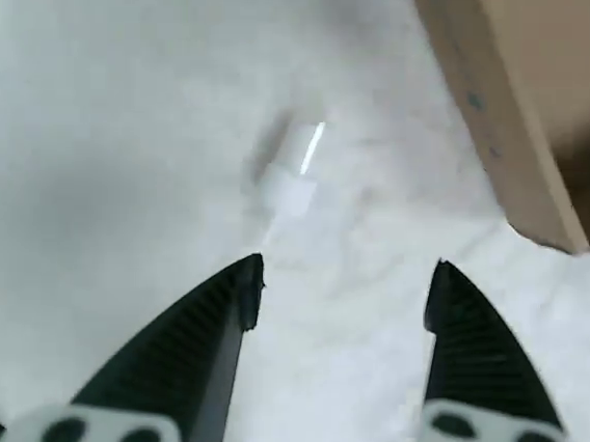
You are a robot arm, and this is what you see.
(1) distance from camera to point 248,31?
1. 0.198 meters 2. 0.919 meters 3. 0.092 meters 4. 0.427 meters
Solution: 1. 0.198 meters
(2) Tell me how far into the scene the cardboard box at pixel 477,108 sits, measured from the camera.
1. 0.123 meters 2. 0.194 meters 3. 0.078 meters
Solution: 2. 0.194 meters
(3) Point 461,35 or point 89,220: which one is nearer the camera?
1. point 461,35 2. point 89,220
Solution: 1. point 461,35
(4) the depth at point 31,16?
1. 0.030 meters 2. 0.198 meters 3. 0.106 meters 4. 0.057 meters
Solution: 2. 0.198 meters
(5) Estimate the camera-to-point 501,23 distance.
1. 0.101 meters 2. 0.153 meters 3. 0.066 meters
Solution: 2. 0.153 meters
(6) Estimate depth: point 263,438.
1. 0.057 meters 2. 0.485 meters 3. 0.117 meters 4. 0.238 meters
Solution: 4. 0.238 meters
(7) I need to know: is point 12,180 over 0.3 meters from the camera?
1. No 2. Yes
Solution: 1. No
